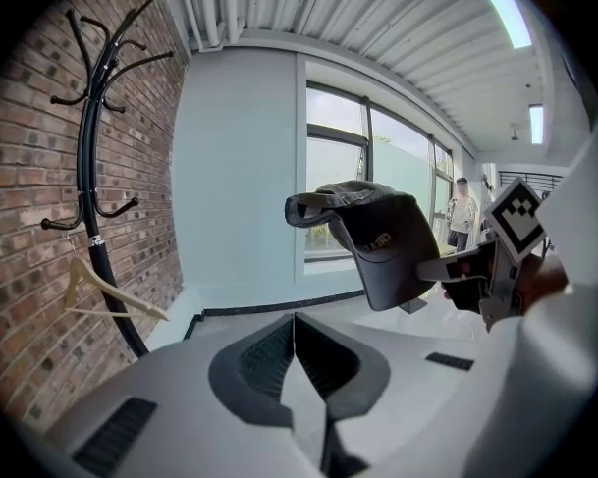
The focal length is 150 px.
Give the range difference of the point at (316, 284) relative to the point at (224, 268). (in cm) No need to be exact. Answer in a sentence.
With the point at (224, 268) set to zero depth, the point at (316, 284) sits at 29 centimeters.
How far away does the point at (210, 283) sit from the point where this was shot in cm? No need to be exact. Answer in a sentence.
The point at (210, 283) appears at a camera distance of 123 centimeters.
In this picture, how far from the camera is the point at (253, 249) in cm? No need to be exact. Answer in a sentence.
The z-distance from the camera to the point at (253, 249) is 128 centimeters.
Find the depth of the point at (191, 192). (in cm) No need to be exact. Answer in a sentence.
The point at (191, 192) has a depth from the camera of 103 centimeters.
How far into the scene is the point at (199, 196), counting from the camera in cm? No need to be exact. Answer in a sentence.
The depth of the point at (199, 196) is 106 centimeters.
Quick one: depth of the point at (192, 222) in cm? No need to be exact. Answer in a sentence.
Looking through the camera, the point at (192, 222) is about 108 centimeters away.
